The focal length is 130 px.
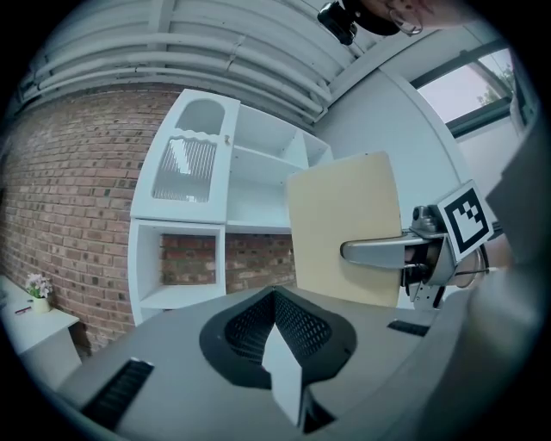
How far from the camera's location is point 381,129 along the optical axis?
765 mm

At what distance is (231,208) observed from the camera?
67.4 centimetres

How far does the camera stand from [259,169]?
0.65m

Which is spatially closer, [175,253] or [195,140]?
[195,140]

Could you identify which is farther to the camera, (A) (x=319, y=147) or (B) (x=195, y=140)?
(A) (x=319, y=147)

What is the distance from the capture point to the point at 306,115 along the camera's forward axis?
1159 mm

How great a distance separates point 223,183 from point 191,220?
0.528ft

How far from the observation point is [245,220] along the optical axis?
0.70 meters

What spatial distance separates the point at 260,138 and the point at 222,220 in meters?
0.68

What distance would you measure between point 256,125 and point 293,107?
75.0cm

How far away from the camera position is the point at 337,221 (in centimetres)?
18.0

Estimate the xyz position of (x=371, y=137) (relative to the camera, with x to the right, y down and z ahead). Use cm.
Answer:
(82.4, -72.0, 85.3)

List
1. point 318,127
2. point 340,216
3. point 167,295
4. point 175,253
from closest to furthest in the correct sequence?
point 340,216 < point 167,295 < point 175,253 < point 318,127

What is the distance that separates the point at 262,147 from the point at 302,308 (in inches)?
38.42

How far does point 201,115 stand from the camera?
1.376 feet

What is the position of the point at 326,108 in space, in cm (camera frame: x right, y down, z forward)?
(54.1, -119.9, 106.8)

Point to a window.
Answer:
(469,92)

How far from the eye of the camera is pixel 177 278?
0.53m
